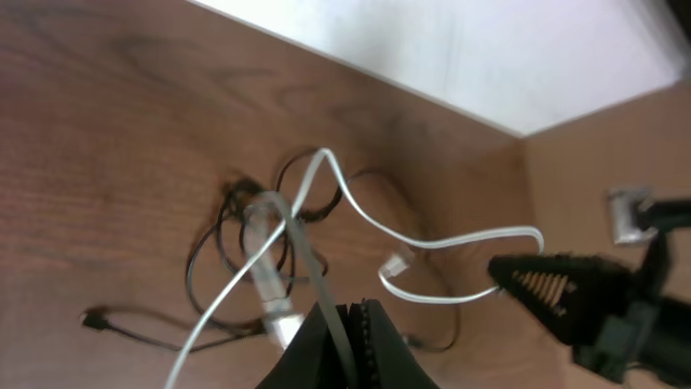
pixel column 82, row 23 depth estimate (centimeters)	38.9
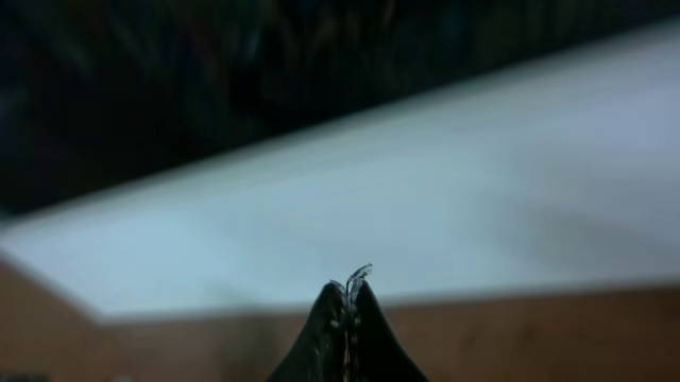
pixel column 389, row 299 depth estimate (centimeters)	68.6
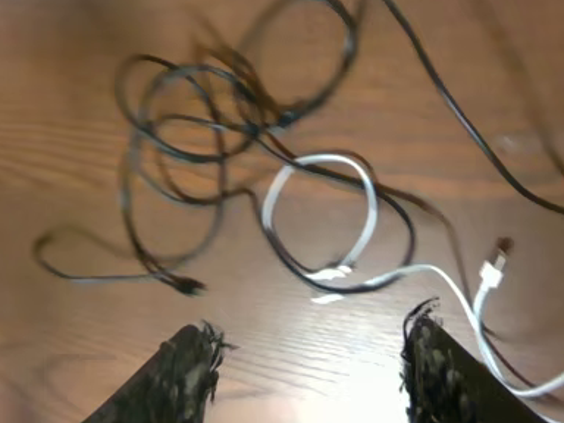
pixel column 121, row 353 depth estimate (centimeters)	51.1
